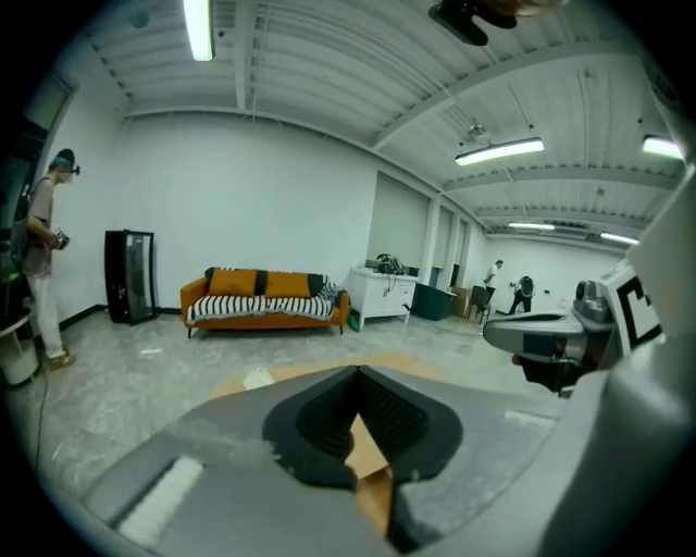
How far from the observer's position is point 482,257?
403.7cm

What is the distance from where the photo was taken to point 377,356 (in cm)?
80.7

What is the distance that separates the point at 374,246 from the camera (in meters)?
2.581

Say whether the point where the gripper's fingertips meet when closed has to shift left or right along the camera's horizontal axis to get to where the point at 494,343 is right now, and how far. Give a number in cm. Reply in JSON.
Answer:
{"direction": "right", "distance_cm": 12.9}

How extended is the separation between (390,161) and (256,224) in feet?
7.147

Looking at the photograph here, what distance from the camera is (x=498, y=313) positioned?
3.525 m

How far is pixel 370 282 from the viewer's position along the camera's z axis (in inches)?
80.91

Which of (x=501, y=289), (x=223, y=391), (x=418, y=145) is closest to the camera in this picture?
(x=223, y=391)

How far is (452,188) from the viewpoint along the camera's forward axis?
2.611 meters

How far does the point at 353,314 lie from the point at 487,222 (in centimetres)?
448.5

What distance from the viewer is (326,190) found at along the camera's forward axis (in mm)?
1999

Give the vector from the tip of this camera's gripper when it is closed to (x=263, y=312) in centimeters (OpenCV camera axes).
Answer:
(-82.3, 22.1, 127.8)

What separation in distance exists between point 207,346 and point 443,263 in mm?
4268

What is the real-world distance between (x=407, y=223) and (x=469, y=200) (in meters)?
1.840

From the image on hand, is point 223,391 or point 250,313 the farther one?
point 250,313

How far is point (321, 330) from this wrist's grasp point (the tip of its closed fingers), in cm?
192.5

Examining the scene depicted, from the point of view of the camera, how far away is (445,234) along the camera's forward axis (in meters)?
3.339

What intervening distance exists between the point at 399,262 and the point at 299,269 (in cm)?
145.4

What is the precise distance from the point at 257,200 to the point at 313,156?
94.4 cm

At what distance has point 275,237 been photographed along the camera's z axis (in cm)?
184.6

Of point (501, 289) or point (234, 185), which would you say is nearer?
point (234, 185)

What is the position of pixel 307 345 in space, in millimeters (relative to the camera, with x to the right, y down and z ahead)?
(-455, 631, 1562)

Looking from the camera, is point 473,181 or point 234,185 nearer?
point 234,185

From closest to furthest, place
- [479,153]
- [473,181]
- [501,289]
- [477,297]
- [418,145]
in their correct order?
[479,153], [418,145], [473,181], [477,297], [501,289]

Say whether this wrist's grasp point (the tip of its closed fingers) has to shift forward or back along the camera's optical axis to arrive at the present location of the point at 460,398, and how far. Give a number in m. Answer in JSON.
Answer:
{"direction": "back", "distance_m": 0.056}

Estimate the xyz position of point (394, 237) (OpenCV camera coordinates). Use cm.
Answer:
(72.4, -78.5, 273.2)

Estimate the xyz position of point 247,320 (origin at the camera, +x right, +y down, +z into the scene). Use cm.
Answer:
(-96.2, 34.4, 133.5)
